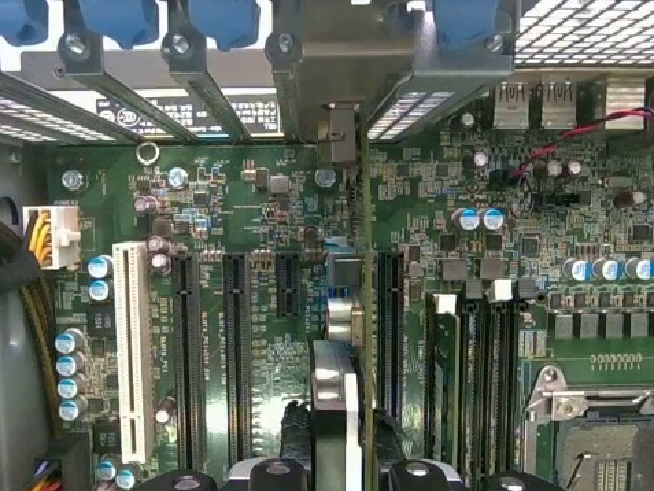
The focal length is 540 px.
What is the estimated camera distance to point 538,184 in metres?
0.219

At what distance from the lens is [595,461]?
22.7 centimetres

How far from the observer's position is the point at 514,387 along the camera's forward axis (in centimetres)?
22.3

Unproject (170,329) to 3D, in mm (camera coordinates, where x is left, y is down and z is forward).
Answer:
(63, 34, 216)

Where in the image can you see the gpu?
(336, 418)

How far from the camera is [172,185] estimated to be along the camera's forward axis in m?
0.212

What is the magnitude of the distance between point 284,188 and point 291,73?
0.341 ft

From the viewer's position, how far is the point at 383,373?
0.220m

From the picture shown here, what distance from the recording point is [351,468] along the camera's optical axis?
0.131 m

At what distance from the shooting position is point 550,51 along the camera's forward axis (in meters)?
0.165

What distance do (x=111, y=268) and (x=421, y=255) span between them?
0.123 m

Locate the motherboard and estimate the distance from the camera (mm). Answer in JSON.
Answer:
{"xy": [215, 198], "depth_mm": 214}

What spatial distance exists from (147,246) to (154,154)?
3.6cm

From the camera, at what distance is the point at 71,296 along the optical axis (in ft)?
0.696

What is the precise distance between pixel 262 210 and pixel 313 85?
101mm

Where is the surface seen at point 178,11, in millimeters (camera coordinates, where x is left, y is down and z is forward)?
(27, -43, 100)
